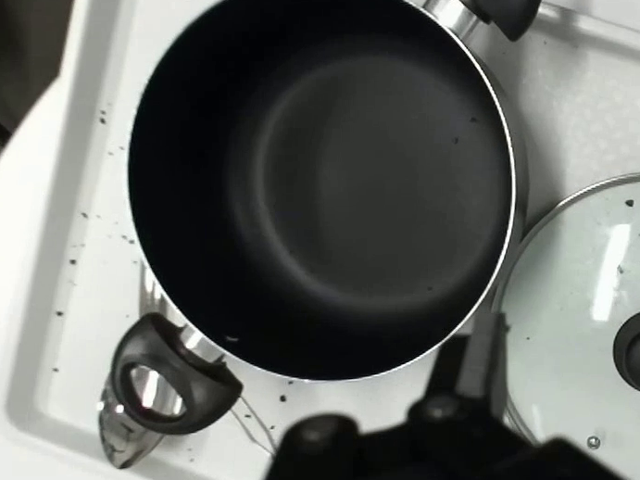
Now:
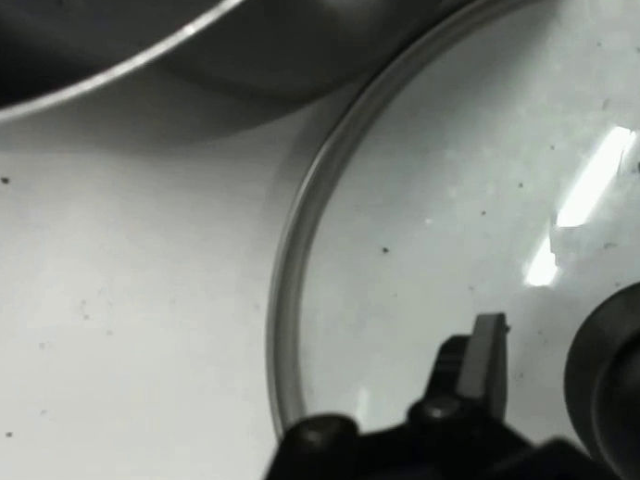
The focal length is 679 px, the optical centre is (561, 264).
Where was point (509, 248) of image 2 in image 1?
[586, 322]
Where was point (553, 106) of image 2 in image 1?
[581, 260]
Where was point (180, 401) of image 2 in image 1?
hidden
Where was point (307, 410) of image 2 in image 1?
[530, 416]
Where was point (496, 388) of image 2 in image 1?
on the gripper
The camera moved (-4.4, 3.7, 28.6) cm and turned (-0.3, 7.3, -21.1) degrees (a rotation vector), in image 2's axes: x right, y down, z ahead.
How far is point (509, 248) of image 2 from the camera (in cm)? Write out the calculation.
In image 1: (586, 322)
Lens distortion: small
Without the rotation = (586, 322) rotated by (0.3, -7.3, 21.1) degrees = (479, 308)
Disparity in y = 308 − 248 = 60 px
Pixels from centre = 308 − 264 = 44 px
Depth = (focal length × move down − pixels from centre × move ahead) / disparity = (679 × 3.7 − 44 × 28.6) / 60 = (2512.3 − 1258.4) / 60 = 1253.9 / 60 = 20.9 cm
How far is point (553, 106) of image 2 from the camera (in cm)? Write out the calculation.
In image 1: (581, 260)
Lens distortion: small
Without the rotation = (581, 260) rotated by (0.3, -7.3, 21.1) degrees = (497, 248)
Disparity in y = 248 − 106 = 142 px
Pixels from centre = 248 − 264 = -16 px
Depth = (focal length × move down − pixels from centre × move ahead) / disparity = (679 × 3.7 − (-16) × 28.6) / 142 = (2512.3 − (-457.6)) / 142 = 2969.9 / 142 = 20.9 cm
